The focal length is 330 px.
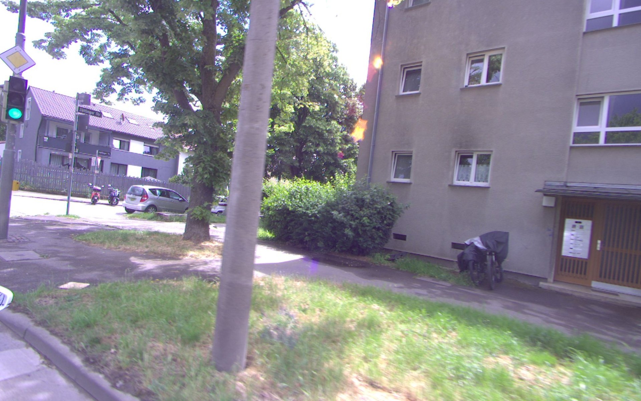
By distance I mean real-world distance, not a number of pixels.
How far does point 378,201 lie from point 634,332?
542 centimetres

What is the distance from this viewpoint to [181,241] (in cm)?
774

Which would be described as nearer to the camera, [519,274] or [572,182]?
[572,182]

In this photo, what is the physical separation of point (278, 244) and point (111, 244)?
4.89 m

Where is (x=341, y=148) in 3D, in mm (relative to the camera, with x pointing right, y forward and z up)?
(1410, 23845, 4218)

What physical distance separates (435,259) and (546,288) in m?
2.85

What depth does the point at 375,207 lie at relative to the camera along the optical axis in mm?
8786

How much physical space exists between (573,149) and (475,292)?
4.61 m

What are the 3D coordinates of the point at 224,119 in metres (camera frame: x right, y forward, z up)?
(-2.53, 8.58, 2.26)

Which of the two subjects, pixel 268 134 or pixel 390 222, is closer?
pixel 268 134

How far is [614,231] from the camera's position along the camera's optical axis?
26.0 ft

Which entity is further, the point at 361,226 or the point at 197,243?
the point at 361,226

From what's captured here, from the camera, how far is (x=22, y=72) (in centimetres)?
647

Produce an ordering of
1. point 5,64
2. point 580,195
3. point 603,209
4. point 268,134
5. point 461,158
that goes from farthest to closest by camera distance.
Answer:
point 461,158 > point 603,209 > point 580,195 > point 5,64 > point 268,134

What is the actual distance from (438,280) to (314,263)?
2.89 m

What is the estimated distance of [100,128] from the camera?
109ft

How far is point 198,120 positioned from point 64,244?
11.8 ft

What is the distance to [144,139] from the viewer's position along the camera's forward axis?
3711 centimetres

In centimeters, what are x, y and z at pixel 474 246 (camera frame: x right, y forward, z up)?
(352, 760, -81)

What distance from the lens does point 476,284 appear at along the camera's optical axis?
7281 mm

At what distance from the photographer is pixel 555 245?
823 centimetres

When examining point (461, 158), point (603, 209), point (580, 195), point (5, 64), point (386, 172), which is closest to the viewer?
point (5, 64)

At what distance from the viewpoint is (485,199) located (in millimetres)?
9168
